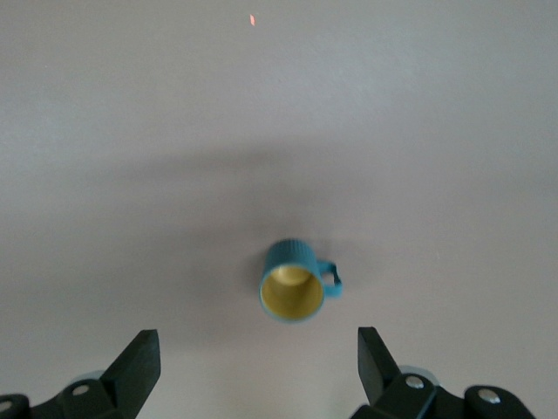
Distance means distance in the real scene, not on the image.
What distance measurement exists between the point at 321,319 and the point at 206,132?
33.3 cm

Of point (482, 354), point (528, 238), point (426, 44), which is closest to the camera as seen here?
point (426, 44)

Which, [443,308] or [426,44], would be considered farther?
[443,308]

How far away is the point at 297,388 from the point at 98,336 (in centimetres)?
34.6

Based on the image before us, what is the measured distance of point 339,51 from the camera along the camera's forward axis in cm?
43.1

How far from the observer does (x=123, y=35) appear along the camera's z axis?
43.4cm

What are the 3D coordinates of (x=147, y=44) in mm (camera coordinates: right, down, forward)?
(-174, -216, 436)

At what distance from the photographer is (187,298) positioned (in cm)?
53.2

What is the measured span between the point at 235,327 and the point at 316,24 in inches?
17.94

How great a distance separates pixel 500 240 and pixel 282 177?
1.091ft

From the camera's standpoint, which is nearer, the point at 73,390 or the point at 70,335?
the point at 73,390

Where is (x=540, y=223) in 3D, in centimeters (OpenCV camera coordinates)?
(37.5, 1.8, 48.2)

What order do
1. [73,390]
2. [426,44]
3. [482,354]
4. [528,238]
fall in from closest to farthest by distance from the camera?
[73,390], [426,44], [528,238], [482,354]

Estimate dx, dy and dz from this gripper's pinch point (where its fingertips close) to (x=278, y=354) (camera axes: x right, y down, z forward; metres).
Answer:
(0.006, 0.178, 0.391)

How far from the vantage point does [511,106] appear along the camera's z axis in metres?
0.441

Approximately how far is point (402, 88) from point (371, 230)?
0.647ft

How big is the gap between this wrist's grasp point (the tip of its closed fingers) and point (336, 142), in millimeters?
345

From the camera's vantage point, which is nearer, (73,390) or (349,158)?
(73,390)

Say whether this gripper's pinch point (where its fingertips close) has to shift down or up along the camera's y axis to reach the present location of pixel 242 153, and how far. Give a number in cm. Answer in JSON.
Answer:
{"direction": "up", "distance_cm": 14.0}

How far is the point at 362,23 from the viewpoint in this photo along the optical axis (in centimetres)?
42.1

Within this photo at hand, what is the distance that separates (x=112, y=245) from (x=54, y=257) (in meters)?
0.098

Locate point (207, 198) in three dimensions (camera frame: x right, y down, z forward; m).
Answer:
(-0.107, -0.018, 0.488)

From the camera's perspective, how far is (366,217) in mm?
488

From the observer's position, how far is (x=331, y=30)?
424 mm

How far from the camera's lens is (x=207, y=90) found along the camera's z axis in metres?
0.448

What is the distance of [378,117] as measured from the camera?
1.478 ft

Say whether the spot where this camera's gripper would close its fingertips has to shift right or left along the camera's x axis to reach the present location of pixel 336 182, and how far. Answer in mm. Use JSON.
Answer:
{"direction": "right", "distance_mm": 89}
